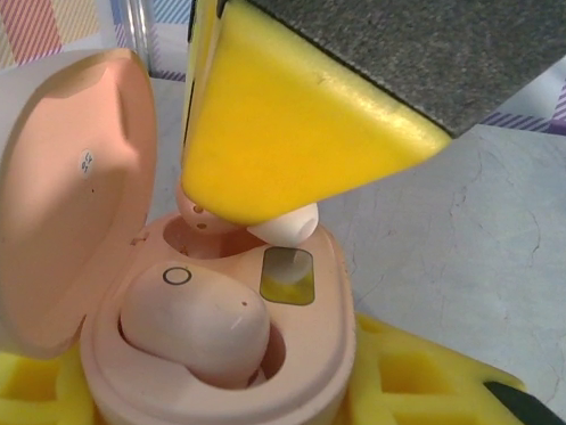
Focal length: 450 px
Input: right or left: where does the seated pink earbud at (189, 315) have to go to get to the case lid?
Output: left
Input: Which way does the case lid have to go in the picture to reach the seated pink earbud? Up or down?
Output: down
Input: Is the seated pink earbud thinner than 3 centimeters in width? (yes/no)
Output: yes
